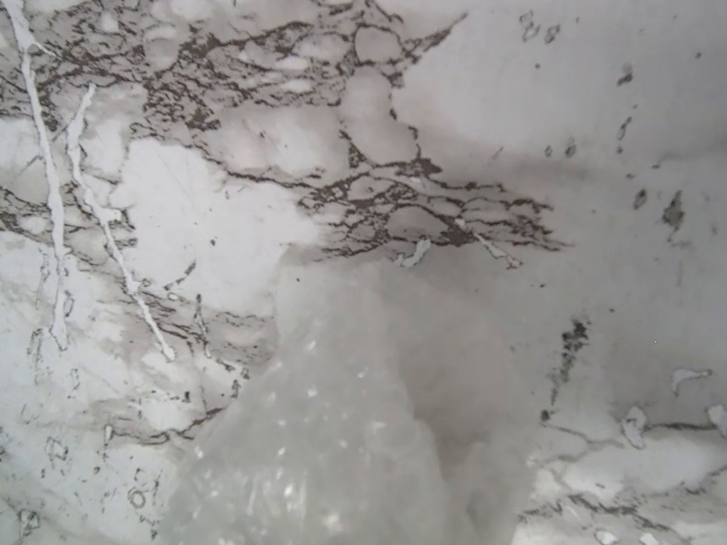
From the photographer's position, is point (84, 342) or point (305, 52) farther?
point (84, 342)

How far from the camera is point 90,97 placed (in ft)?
0.524

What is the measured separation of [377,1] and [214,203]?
67 mm

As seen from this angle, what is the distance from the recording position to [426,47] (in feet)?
0.429

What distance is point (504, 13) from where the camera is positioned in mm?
125

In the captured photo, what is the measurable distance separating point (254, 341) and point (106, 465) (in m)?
0.067

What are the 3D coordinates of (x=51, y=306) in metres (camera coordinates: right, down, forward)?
(-0.100, 0.011, 0.165)

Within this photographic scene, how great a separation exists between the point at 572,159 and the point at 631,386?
0.054 metres

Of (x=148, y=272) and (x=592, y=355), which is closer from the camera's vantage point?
(x=592, y=355)

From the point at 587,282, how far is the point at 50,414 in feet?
0.557

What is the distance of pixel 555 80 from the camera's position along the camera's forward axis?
12.2 cm

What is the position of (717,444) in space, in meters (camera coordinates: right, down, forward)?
(0.085, 0.038, 0.112)

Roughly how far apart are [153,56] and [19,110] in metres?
0.050

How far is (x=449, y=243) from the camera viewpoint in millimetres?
130

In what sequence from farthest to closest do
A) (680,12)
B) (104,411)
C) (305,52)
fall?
(104,411) > (305,52) > (680,12)

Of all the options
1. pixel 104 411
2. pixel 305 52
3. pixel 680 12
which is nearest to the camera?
pixel 680 12

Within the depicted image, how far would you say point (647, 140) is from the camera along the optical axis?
4.58 inches

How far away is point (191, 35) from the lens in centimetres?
15.0

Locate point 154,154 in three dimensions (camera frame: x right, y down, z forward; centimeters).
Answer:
(-6.1, -3.2, 15.4)

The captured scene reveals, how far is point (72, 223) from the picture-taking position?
162 millimetres

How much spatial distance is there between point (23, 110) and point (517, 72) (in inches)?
5.90

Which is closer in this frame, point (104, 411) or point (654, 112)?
point (654, 112)

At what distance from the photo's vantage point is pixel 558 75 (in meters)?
0.122
